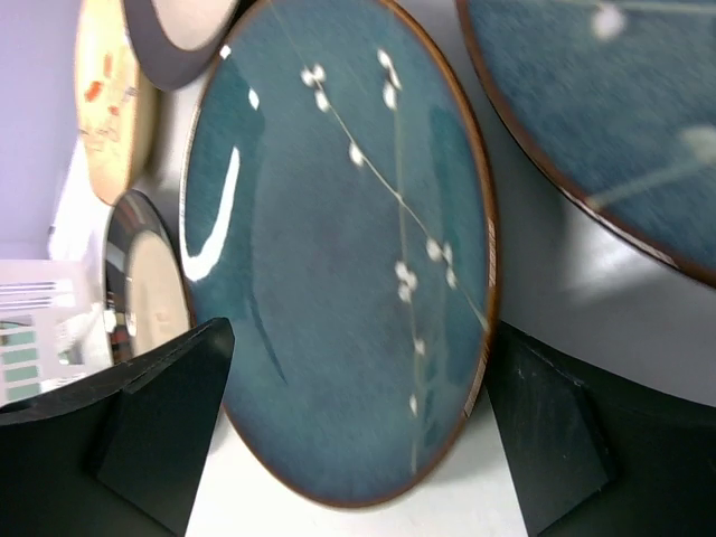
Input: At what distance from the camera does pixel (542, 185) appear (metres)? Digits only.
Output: 0.133
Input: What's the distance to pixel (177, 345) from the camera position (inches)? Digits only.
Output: 4.5
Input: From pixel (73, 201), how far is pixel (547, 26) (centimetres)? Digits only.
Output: 71.0
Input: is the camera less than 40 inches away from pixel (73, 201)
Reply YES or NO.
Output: YES
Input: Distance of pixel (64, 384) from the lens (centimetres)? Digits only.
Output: 49.9
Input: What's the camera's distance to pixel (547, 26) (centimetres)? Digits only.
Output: 11.4
